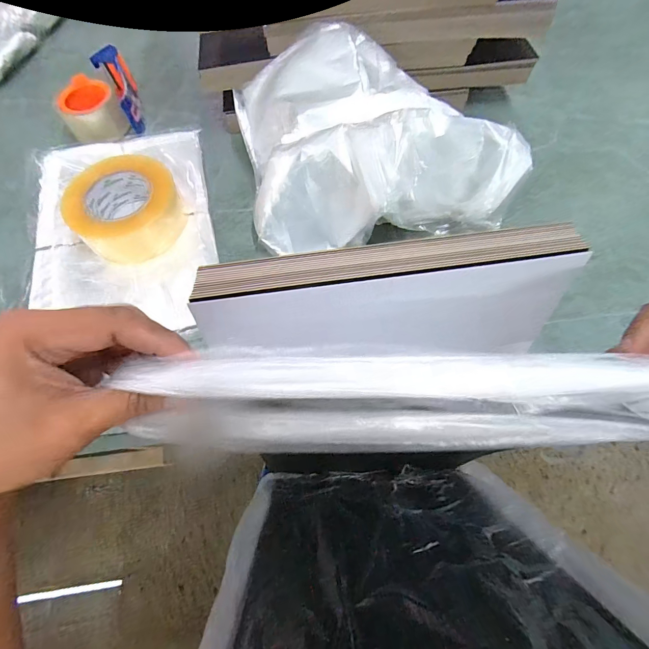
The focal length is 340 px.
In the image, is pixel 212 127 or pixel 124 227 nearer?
pixel 124 227

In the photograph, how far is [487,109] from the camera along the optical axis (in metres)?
0.58

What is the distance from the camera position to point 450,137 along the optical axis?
37.9 cm

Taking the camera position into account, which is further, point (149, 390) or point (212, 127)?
point (212, 127)

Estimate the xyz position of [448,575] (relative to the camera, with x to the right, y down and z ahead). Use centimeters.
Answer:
(9.6, 19.4, 26.7)

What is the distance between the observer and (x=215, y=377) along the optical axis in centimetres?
15.2

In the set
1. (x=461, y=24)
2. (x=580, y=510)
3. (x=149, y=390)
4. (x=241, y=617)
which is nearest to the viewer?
(x=149, y=390)

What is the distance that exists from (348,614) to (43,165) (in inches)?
25.49

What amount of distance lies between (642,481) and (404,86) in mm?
1379

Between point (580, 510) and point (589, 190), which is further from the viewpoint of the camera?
point (580, 510)

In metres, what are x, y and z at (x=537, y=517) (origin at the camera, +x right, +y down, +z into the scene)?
(0.196, 0.177, 0.316)

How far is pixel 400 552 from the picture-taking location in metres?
0.30

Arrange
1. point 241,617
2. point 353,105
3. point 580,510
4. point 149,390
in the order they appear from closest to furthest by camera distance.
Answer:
point 149,390 → point 241,617 → point 353,105 → point 580,510

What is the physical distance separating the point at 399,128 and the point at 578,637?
0.42 metres

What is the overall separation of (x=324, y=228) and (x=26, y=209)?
17.95 inches

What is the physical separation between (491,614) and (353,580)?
0.331ft

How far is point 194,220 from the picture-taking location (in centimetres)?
46.7

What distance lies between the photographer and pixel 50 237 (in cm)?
45.0

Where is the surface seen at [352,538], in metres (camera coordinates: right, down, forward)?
(0.026, 0.203, 0.327)

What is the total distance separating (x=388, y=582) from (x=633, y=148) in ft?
2.10

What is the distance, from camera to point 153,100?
1.979 feet

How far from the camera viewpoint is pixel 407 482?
1.422ft

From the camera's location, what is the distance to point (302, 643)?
0.23 m
